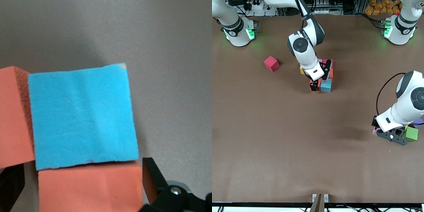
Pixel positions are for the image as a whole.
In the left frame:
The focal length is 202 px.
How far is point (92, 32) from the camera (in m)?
0.19
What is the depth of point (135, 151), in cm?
11.8
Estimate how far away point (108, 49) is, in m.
0.19
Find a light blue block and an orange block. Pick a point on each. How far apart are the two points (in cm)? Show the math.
Light blue block: pixel (80, 118), depth ≈ 12.2 cm
Orange block: pixel (91, 188), depth ≈ 11.8 cm
Offset in the image plane ≈ 4.2 cm
Depth offset = 12.2 − 11.8 = 0.4 cm
Distance = √(offset in the image plane² + depth offset²) = √(4.2² + 0.4²) = 4.2 cm
